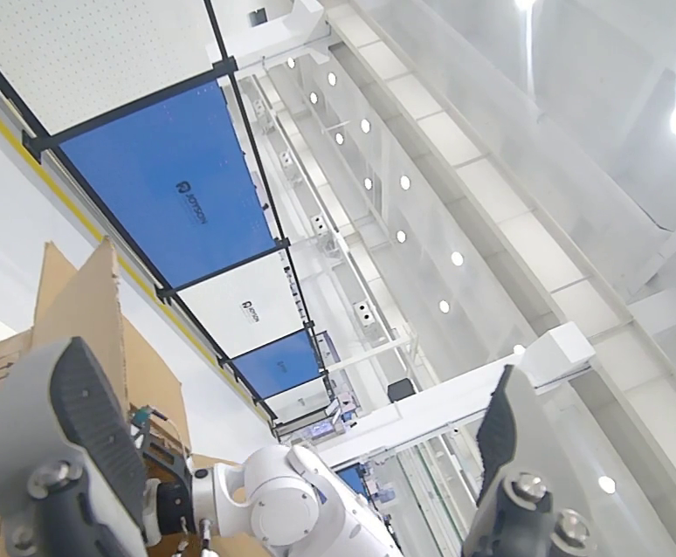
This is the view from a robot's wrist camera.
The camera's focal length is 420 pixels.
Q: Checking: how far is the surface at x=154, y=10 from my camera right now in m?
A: 2.04
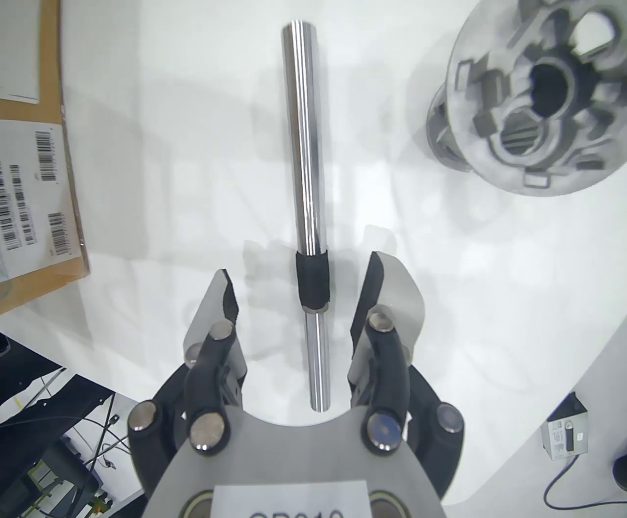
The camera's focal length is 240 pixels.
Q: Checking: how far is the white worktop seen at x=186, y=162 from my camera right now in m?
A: 0.15
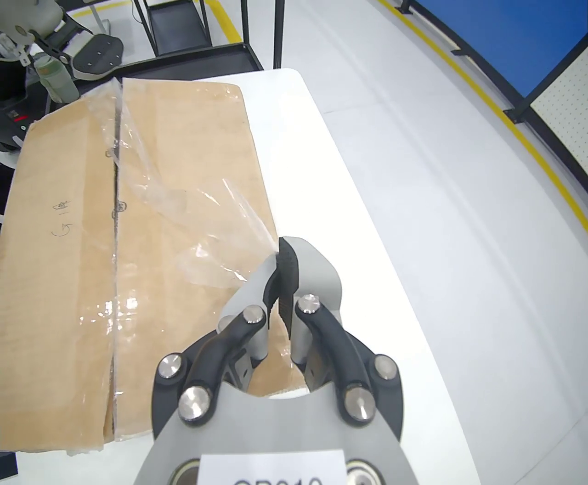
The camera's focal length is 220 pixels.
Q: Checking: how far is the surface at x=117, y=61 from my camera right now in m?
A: 0.22
